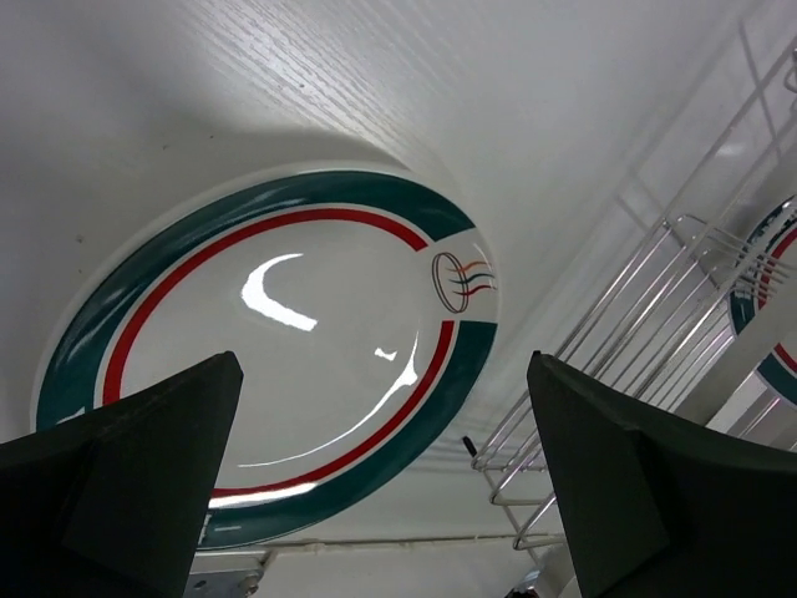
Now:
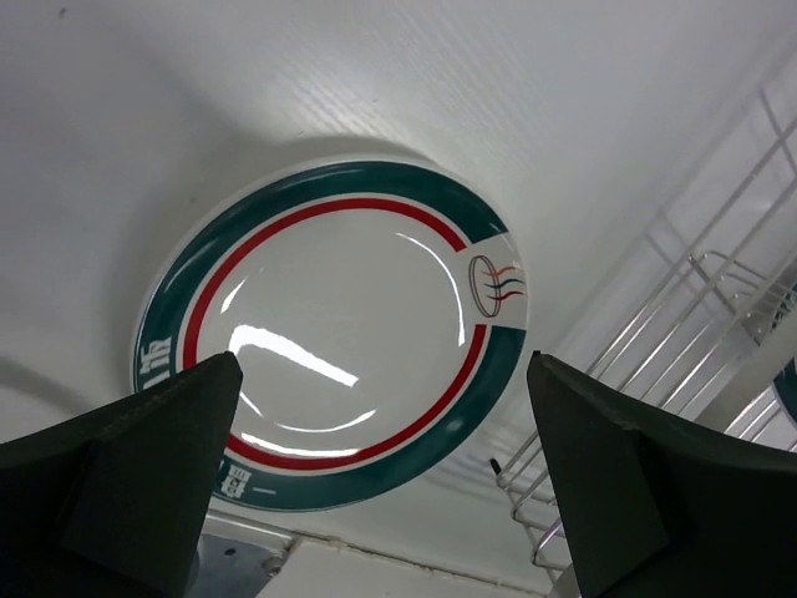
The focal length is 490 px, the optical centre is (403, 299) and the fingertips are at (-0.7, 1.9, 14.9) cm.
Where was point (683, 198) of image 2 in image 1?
[656, 153]
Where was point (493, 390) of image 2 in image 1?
[466, 382]
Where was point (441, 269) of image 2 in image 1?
[401, 271]
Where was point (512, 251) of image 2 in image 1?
[479, 246]
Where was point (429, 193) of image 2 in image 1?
[383, 197]
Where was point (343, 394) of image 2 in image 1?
[303, 415]
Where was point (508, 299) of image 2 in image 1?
[477, 293]
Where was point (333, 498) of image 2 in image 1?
[304, 519]
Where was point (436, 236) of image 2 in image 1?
[394, 238]
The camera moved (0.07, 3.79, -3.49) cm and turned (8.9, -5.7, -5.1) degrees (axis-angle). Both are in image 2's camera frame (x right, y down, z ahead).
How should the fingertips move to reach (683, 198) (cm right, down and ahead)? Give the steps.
Same point in image 1: (656, 153)
Lens distortion: small
With the camera's turn undone = (656, 153) rotated by (-8.9, 5.7, 5.1) degrees = (721, 252)
Shift in y = 252 - 198 = 54 px
Pixels from centre = 252 - 299 = -47 px
Depth = (focal length * move down - pixels from centre * move ahead) / shift = (490 * 3.79 - (-47) * (-3.49)) / 54 = (1857.1 - 164.03) / 54 = 1693.07 / 54 = 31.4 cm
Right of the camera ≈ 18.1 cm
Down from the camera ≈ -6.6 cm
Offset = (right, down, depth) - fingertips = (18.1, -6.6, 31.4) - (-0.7, 1.9, 14.9) = (18.8, -8.5, 16.5) cm
Between the fingers? no
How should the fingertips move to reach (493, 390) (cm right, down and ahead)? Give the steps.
Same point in image 1: (466, 382)
Lens distortion: small
With the camera's turn undone = (466, 382) rotated by (-8.9, 5.7, 5.1) degrees = (508, 473)
Shift in y = 473 - 390 = 83 px
Pixels from centre = 473 - 299 = 174 px
Depth = (focal length * move down - pixels from centre * move ahead) / shift = (490 * 3.79 - 174 * (-3.49)) / 83 = (1857.1 - (-607.26)) / 83 = 2464.36 / 83 = 29.7 cm
Right of the camera = (x - centre x) * depth / focal length = (493 - 403) * 29.7 / 490 = 5.5 cm
Down from the camera = (y - centre y) * depth / focal length = (390 - 299) * 29.7 / 490 = 5.5 cm
Offset = (right, down, depth) - fingertips = (5.5, 5.5, 29.7) - (-0.7, 1.9, 14.9) = (6.2, 3.6, 14.8) cm
Between the fingers? no
